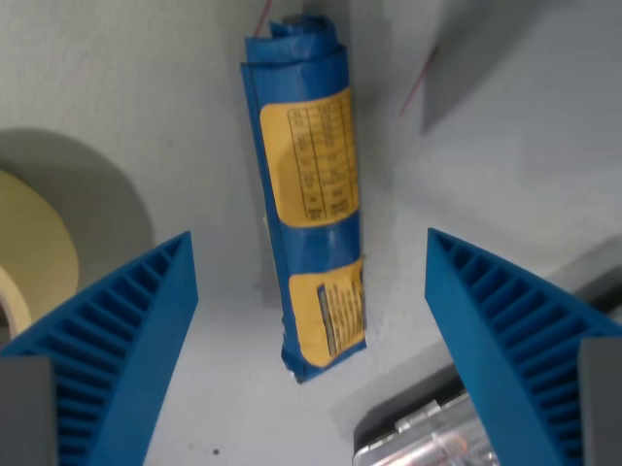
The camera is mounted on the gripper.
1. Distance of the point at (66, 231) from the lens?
26.3 cm
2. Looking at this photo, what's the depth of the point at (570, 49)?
23.1 cm
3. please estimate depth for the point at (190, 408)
31.1 cm
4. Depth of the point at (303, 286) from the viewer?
24.5 cm
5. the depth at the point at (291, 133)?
21.5 cm
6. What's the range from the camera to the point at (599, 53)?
23.1 cm
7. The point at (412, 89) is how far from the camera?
23.7 cm
